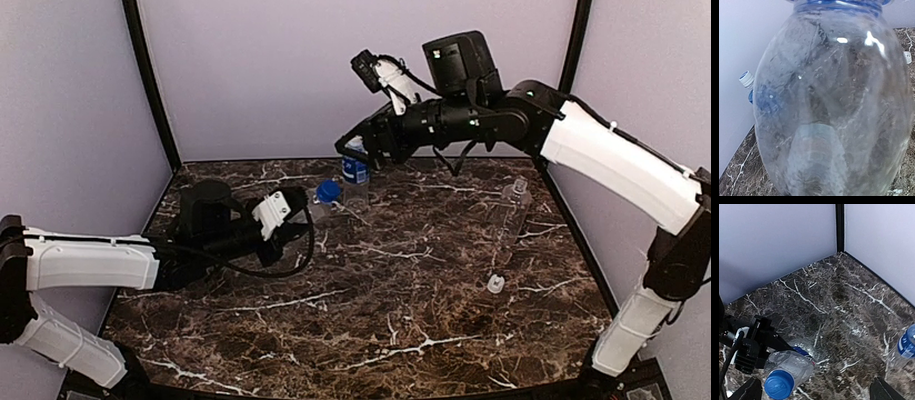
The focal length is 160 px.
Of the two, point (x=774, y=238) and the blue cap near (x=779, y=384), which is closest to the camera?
the blue cap near (x=779, y=384)
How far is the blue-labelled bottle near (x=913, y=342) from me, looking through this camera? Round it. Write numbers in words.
twenty-nine centimetres
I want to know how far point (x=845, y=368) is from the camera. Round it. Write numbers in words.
forty-three centimetres
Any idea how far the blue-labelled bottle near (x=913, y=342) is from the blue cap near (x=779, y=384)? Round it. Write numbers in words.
twenty-eight centimetres
